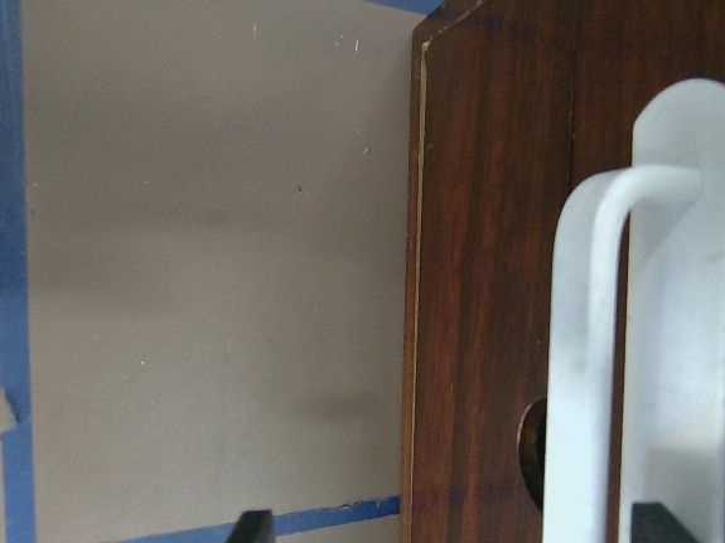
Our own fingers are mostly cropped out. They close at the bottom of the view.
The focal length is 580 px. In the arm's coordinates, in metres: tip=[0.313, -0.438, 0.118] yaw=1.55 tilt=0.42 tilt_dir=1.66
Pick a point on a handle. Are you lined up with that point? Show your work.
Handle: at (678, 194)
Spot straight below the gripper: (324, 418)
Offset right in the picture ≈ 0.035 m
Offset up in the picture ≈ 0.084 m
Picture right, in the arm's axes = (cos(yaw), sin(yaw)) = (cos(1.55), sin(1.55)) = (0.021, 1.000)
Picture up, in the arm's axes = (-sin(yaw), cos(yaw)) = (-1.000, 0.021)
Move = offset right × picture right + offset up × picture up = 0.035 × (0.021, 1.000) + 0.084 × (-1.000, 0.021) = (-0.083, 0.037) m
Goal = tip + move = (0.313, -0.438) + (-0.083, 0.037) = (0.230, -0.401) m
Length of the move = √((-0.083)² + 0.037²) = 0.091 m
Lined up (within 0.02 m)? 0.091 ≥ 0.02, so no
